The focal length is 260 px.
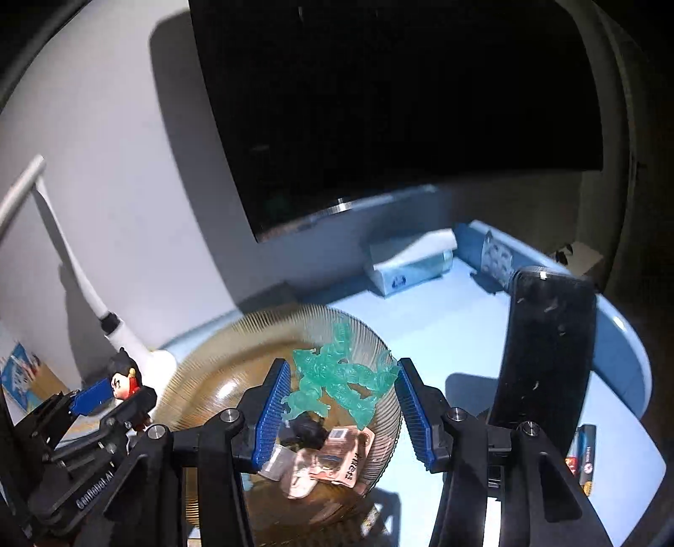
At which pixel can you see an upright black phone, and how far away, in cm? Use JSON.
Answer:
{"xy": [544, 349], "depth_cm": 13.4}

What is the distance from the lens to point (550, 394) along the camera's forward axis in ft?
0.403

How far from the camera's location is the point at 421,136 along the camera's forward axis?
263 mm

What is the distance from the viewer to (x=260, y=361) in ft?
1.073

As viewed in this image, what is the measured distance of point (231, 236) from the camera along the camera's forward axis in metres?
0.367

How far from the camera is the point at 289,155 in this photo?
0.789ft

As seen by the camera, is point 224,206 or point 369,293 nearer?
point 224,206

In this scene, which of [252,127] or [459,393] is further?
[459,393]

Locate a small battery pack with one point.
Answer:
[584,459]

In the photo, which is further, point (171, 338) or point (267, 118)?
point (171, 338)

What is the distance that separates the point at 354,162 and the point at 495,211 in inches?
16.23

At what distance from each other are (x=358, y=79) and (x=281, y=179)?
0.147 metres

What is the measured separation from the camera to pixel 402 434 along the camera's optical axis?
0.228 meters

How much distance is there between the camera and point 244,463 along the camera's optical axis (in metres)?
0.063

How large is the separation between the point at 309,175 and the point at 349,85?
117 mm

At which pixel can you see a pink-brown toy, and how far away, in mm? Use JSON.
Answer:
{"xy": [333, 461], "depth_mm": 185}

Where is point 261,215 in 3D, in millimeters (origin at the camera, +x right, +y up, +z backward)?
(-86, 91, -268)

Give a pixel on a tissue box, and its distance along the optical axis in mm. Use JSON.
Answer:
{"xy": [409, 261], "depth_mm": 378}

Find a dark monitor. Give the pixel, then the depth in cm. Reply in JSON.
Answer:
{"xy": [400, 105], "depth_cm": 23.6}

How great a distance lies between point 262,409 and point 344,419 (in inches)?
7.73

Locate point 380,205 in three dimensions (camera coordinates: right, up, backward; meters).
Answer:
(0.068, 0.155, -0.413)

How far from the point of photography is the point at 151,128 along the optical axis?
0.234 metres
